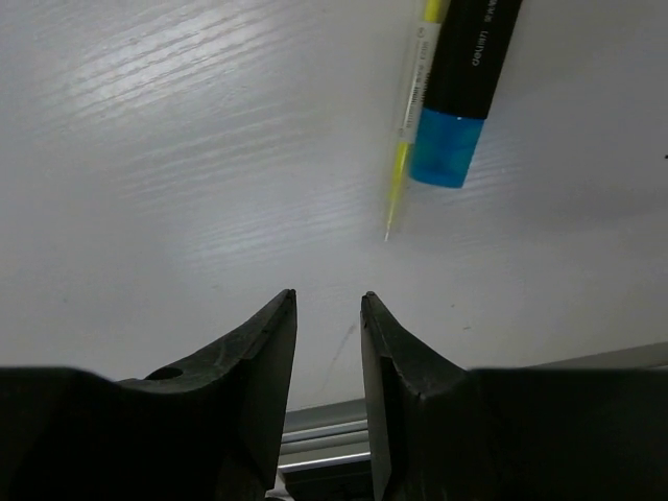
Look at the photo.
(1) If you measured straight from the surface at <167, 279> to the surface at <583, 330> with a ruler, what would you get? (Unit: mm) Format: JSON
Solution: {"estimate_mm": 253}
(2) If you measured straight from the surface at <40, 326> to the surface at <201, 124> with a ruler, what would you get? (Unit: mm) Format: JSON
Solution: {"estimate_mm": 190}
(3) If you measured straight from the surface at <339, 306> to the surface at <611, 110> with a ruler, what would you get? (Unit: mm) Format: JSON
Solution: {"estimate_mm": 168}
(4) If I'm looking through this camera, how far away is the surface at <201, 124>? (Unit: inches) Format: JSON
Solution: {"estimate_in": 7.5}
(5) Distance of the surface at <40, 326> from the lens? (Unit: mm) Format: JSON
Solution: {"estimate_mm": 268}
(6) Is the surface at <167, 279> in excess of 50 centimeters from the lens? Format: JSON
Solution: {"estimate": false}
